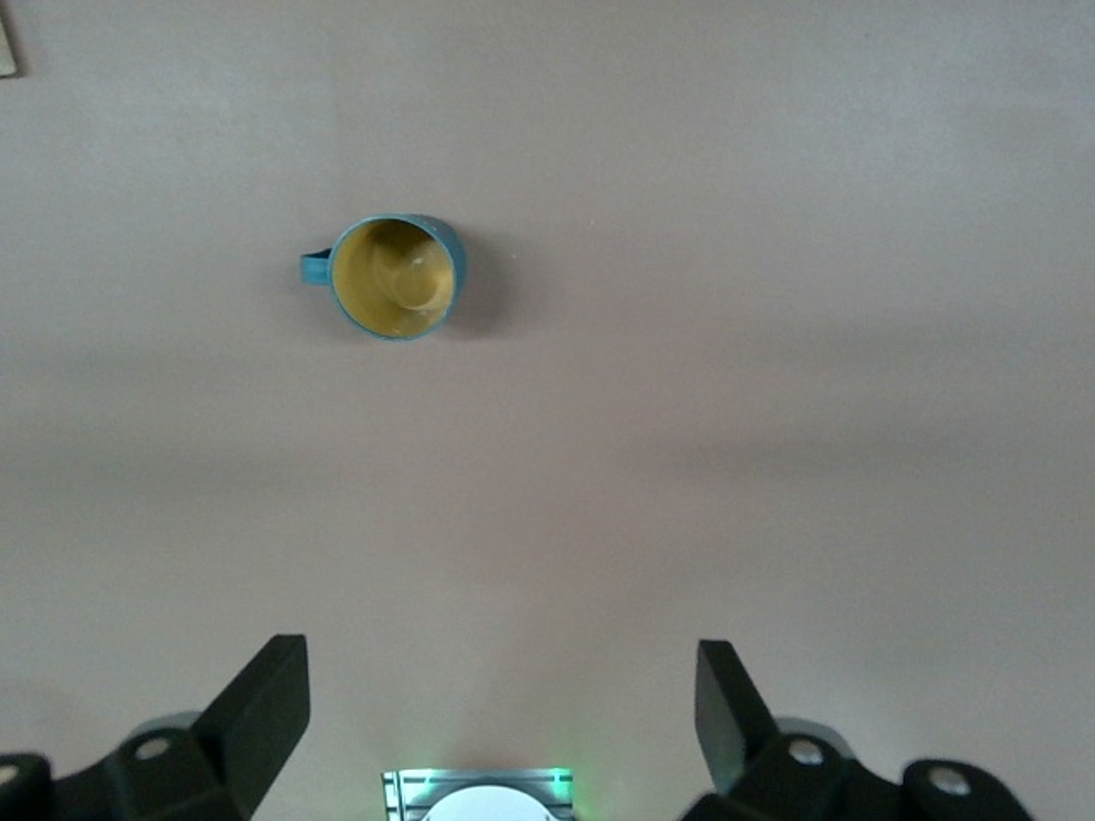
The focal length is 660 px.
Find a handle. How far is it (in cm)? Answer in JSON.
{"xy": [313, 264], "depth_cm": 43.4}
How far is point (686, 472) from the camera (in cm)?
57.4
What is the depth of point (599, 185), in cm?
49.9
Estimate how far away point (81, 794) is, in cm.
10.1
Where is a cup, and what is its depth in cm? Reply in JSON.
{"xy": [394, 269], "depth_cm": 51.7}
